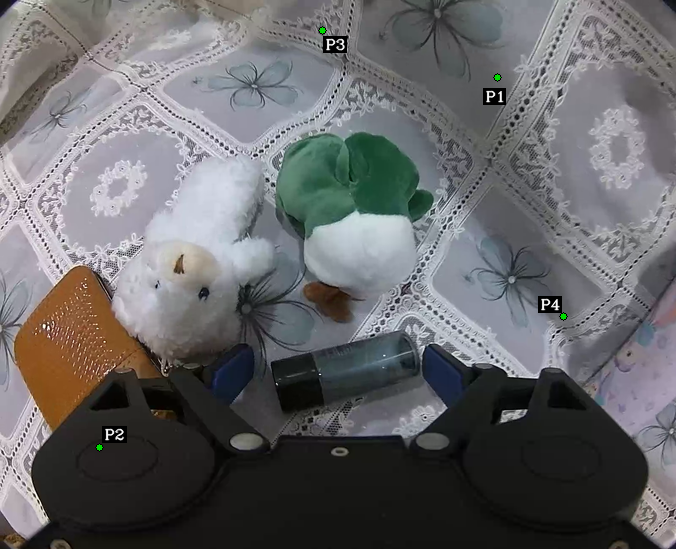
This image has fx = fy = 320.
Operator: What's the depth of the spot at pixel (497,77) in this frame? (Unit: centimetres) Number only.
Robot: 11.5
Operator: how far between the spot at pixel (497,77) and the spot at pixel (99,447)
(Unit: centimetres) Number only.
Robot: 19.6
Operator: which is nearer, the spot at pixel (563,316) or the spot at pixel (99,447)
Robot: spot at pixel (99,447)
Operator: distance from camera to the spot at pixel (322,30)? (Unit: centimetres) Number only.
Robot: 17.5
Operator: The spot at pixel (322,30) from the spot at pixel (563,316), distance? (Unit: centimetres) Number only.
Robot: 26.6
